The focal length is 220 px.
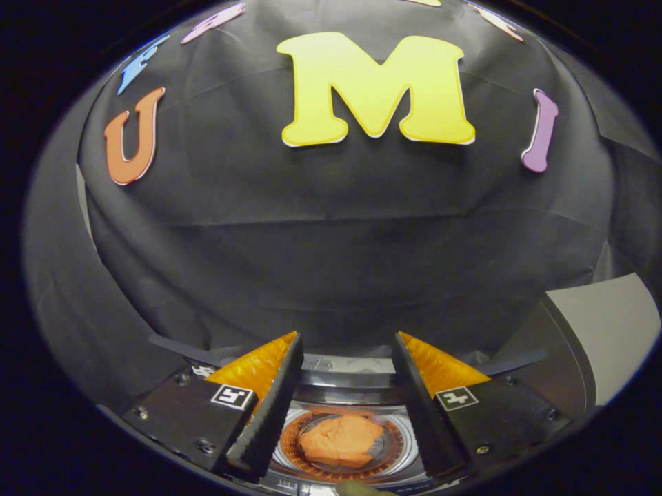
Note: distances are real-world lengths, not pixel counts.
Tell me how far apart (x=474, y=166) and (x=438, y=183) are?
96 mm

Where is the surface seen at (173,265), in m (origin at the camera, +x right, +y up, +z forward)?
(-0.508, -0.061, 0.574)

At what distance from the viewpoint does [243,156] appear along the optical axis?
379 millimetres

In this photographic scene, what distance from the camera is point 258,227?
1.575ft

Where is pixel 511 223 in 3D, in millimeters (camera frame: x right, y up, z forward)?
(461, 76, 430)

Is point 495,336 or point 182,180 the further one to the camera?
point 495,336

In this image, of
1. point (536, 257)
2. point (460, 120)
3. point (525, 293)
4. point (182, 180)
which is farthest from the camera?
point (525, 293)

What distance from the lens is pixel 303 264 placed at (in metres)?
0.540

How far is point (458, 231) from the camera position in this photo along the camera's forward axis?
0.457 metres

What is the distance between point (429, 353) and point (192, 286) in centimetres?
74.2

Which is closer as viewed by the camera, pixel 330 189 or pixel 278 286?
pixel 330 189

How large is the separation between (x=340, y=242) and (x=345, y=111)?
1.025 feet

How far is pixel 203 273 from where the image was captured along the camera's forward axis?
0.585m

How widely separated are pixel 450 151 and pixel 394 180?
0.137 m

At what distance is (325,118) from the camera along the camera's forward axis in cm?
31.9

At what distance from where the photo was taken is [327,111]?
31.1cm

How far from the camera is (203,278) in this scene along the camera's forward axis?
59.9 centimetres

